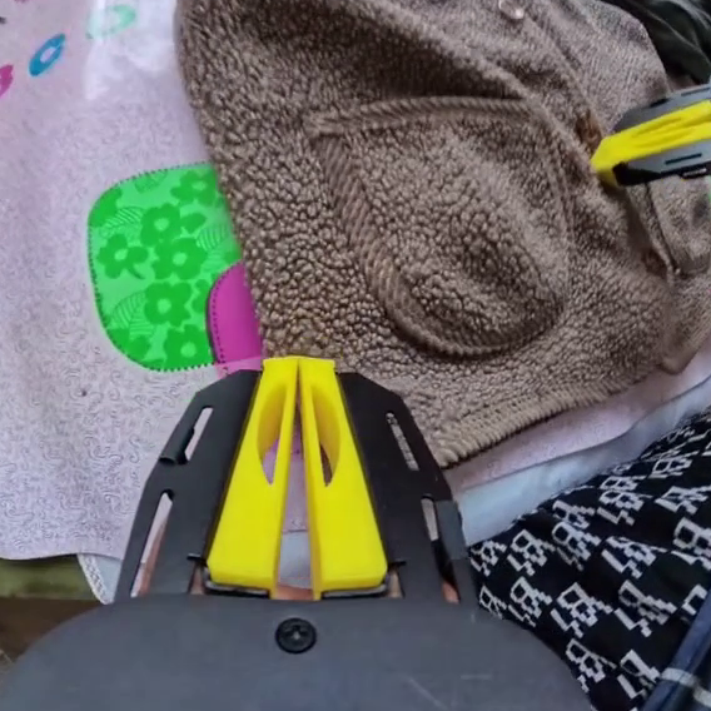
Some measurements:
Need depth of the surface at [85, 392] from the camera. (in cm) 15.3 cm
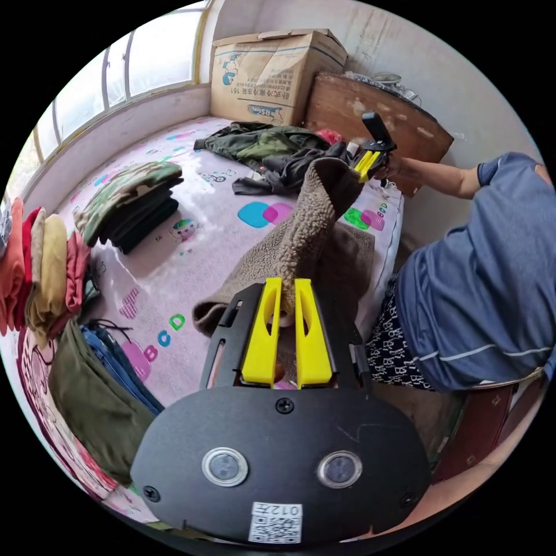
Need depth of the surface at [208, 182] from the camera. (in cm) 57.7 cm
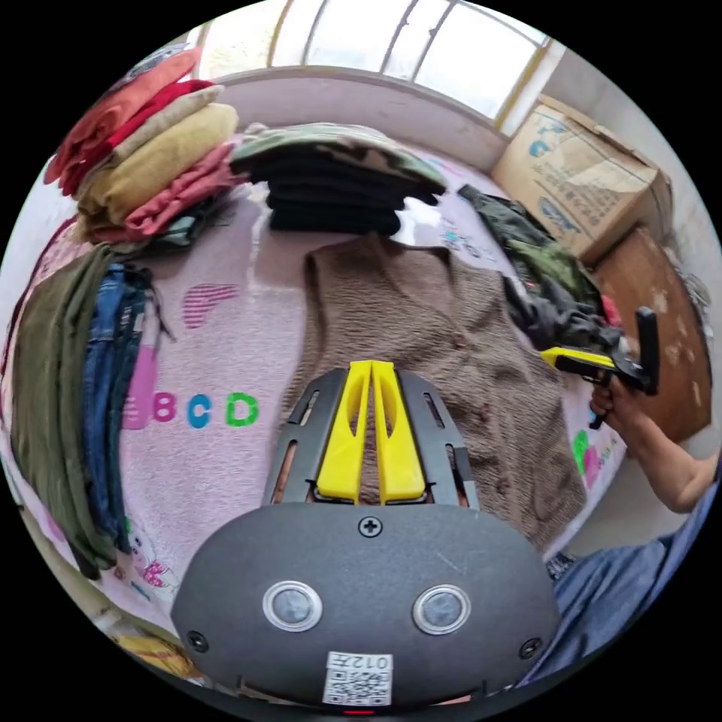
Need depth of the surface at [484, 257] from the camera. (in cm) 46.7 cm
